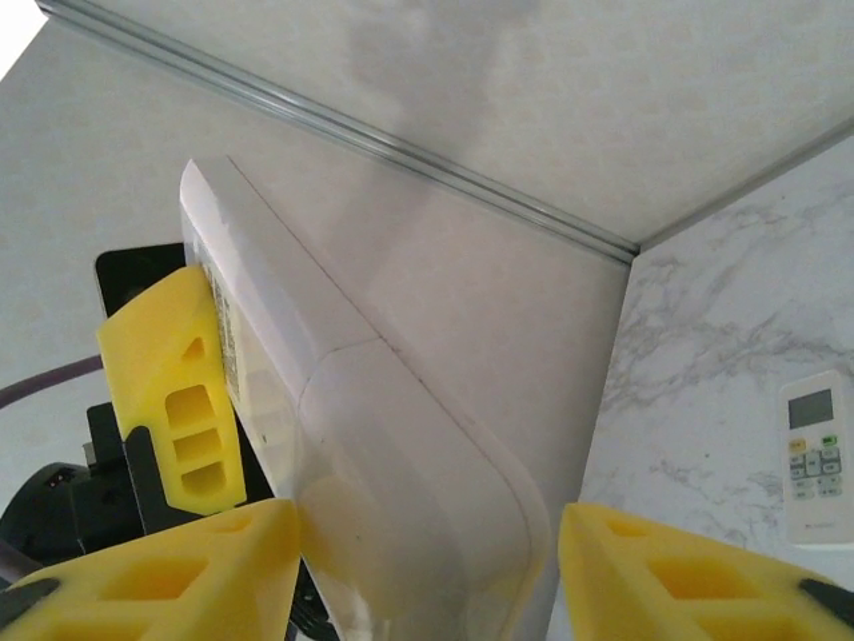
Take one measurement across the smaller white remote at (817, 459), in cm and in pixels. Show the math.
Physical size ≈ 12.9 cm
Edges: (814, 375), (821, 544)
Size in pixels = sqrt((821 - 814)^2 + (544 - 375)^2) = 169 px
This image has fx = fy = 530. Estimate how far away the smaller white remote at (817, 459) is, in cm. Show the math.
Distance from the camera = focal length * physical size / size in pixels = 530 * 12.9 / 169 = 40.5 cm
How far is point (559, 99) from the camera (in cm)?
61.1
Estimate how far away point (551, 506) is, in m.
0.762
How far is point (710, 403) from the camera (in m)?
0.543
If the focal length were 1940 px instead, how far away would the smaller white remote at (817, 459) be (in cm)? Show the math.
Distance from the camera = focal length * physical size / size in pixels = 1940 * 12.9 / 169 = 148.1 cm
